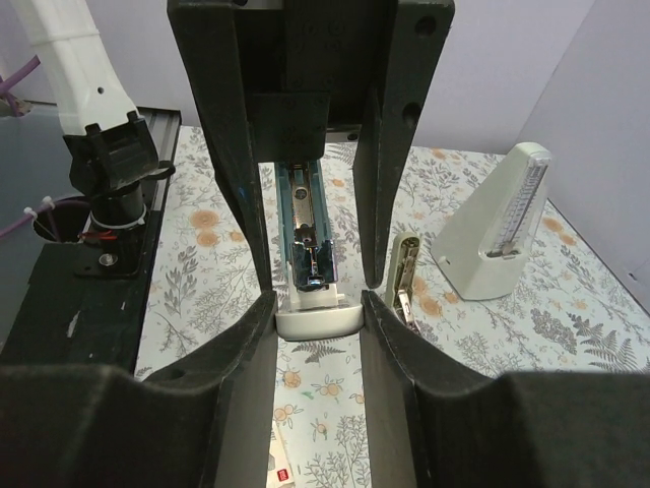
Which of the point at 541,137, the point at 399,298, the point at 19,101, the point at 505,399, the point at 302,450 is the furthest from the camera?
the point at 541,137

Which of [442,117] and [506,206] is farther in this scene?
[442,117]

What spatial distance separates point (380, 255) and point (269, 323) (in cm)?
7.9

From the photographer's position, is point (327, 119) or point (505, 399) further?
point (327, 119)

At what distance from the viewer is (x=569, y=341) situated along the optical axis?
526 millimetres

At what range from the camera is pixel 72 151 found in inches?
16.37

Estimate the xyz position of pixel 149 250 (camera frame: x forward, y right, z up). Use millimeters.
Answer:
(504, -223, -3)

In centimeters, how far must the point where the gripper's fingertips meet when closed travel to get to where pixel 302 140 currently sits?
6.9

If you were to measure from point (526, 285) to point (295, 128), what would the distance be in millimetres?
535

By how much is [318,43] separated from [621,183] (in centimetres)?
73.2

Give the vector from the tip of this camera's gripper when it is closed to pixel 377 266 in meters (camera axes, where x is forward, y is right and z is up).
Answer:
(0.033, 0.025, 0.011)

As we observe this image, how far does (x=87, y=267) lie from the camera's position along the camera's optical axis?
1.517 ft

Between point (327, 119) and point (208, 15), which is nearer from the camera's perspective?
point (208, 15)

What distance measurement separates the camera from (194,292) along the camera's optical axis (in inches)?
18.46

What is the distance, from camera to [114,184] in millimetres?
428

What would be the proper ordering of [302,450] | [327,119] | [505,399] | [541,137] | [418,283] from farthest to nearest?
[541,137]
[418,283]
[302,450]
[327,119]
[505,399]

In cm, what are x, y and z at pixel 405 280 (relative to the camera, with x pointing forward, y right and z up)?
(46.5, 9.4, -3.7)

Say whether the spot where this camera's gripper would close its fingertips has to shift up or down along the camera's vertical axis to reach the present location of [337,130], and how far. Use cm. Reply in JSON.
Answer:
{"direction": "up", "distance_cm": 7.6}

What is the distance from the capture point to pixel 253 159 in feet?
0.529

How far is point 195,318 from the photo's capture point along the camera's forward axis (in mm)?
444

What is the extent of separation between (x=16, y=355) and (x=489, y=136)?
0.923 m

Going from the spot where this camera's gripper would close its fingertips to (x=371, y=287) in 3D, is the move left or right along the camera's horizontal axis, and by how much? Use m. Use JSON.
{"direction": "right", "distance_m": 0.023}

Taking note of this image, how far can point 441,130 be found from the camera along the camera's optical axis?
0.872m

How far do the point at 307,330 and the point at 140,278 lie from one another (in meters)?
0.411

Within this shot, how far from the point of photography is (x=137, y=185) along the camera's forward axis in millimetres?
485

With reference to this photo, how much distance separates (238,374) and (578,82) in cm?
91.9

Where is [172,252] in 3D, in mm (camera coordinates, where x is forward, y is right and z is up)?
(506, -195, -5)
